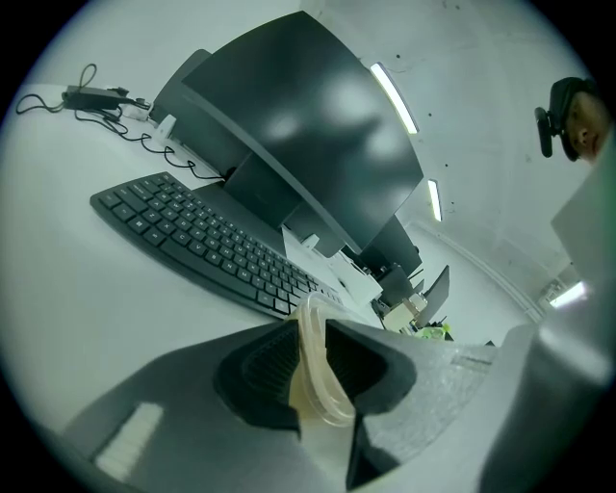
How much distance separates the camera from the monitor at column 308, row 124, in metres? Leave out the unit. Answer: 0.206
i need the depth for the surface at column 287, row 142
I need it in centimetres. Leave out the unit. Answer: 21.1
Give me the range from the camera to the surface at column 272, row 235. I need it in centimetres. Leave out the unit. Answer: 31.7
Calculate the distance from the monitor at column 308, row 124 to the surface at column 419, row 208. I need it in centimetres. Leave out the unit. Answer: 409.9
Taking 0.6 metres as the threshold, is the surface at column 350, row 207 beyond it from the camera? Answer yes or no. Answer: no
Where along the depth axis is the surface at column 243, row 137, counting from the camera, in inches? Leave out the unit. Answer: 7.3
